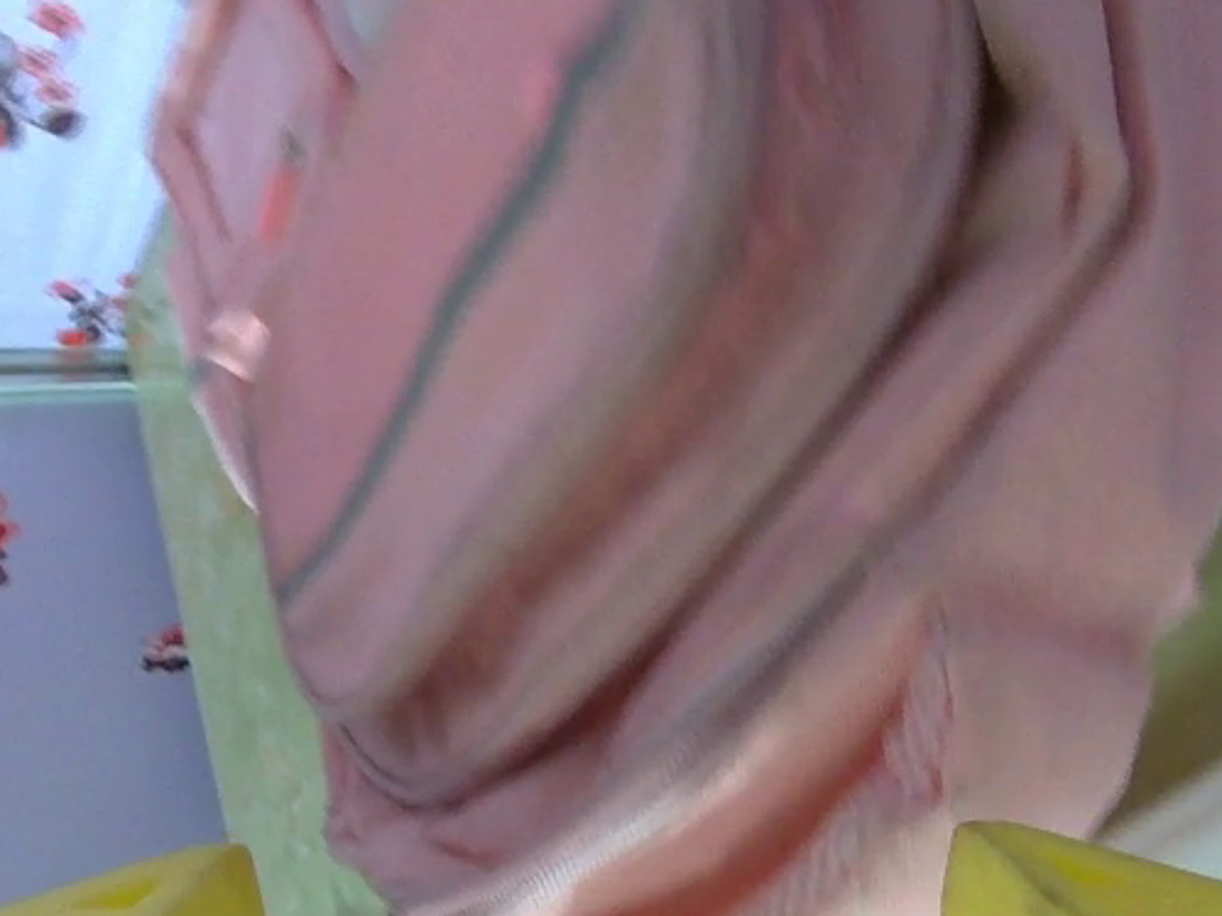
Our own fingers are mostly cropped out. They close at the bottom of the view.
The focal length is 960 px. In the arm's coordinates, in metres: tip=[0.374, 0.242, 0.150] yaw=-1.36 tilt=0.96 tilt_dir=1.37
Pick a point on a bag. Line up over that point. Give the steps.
Bag: pixel (970, 180)
Where the gripper would land: (983, 727)
Gap right in the picture ≈ -0.008 m
Gap up in the picture ≈ 0.077 m
Picture right, in the arm's axes = (cos(yaw), sin(yaw)) = (cos(-1.36), sin(-1.36)) = (0.209, -0.978)
Picture up, in the arm's axes = (-sin(yaw), cos(yaw)) = (0.978, 0.209)
Move = gap right * picture right + gap up * picture up = -0.008 * (0.209, -0.978) + 0.077 * (0.978, 0.209) = (0.074, 0.024) m
Goal = tip + move = (0.374, 0.242) + (0.074, 0.024) = (0.448, 0.266) m
Length of the move = sqrt(0.074^2 + 0.024^2) = 0.078 m
Lined up already (within 0.02 m)? 0.078 >= 0.02, so no
